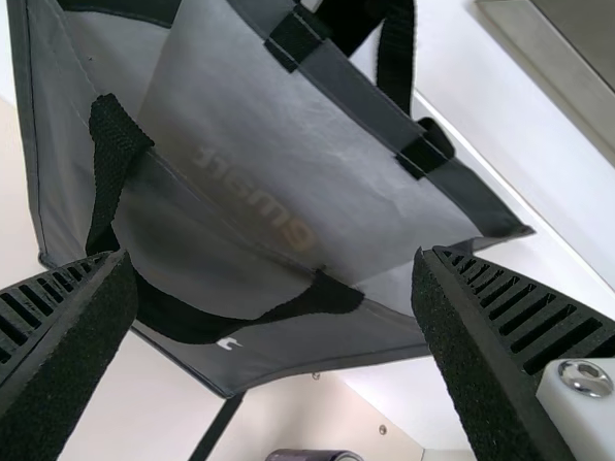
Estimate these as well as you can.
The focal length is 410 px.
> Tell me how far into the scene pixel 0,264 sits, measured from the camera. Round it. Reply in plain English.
Somewhere near 45 cm.
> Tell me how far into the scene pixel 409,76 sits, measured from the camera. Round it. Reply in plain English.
Somewhere near 27 cm.
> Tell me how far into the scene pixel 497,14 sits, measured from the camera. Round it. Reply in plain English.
Somewhere near 35 cm.
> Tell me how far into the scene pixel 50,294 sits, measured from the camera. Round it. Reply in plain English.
Somewhere near 9 cm.
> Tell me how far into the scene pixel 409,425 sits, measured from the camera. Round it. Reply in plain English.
Somewhere near 62 cm.
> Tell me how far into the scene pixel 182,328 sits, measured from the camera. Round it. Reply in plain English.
Somewhere near 26 cm.
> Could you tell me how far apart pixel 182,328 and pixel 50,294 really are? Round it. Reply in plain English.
Somewhere around 18 cm.
